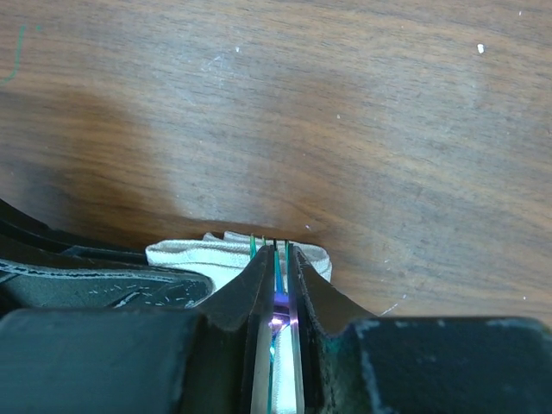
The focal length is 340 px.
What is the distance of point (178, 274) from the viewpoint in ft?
0.55

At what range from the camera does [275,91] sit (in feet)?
0.54

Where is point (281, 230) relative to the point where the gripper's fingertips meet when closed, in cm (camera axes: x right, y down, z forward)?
(0.1, -0.8, 3.4)

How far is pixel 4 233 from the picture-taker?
0.14 m

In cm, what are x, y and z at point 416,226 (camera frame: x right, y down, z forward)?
(6.9, 0.7, 17.5)

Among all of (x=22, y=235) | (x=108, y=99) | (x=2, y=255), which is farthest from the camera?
(x=108, y=99)

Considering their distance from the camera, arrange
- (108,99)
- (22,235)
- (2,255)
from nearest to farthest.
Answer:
(2,255), (22,235), (108,99)

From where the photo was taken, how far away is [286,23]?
156mm

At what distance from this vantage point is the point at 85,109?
17.8 cm

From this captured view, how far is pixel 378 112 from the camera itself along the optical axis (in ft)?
0.53

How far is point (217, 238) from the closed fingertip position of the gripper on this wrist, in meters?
0.05

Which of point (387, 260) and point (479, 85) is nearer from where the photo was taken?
point (479, 85)

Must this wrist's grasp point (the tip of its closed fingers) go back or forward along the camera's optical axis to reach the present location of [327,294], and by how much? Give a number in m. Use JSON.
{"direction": "back", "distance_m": 0.058}

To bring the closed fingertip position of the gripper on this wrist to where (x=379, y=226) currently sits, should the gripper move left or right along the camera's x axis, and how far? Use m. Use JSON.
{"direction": "right", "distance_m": 0.052}

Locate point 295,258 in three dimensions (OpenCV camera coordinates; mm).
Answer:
(5, 19, 140)

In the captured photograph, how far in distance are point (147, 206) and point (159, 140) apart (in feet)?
0.12

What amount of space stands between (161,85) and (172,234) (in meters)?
0.08

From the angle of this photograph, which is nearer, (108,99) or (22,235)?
(22,235)

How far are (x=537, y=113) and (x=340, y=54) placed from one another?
0.10 meters

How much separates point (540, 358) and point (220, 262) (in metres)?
0.15

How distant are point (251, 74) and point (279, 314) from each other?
12.0 centimetres

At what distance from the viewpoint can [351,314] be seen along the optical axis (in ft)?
0.25

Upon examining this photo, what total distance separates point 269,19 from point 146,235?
0.429 feet

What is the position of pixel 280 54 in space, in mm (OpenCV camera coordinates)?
(-1, -75, 160)

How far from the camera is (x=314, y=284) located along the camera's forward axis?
0.10m

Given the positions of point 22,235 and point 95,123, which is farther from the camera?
point 95,123

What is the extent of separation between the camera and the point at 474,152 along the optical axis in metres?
0.16
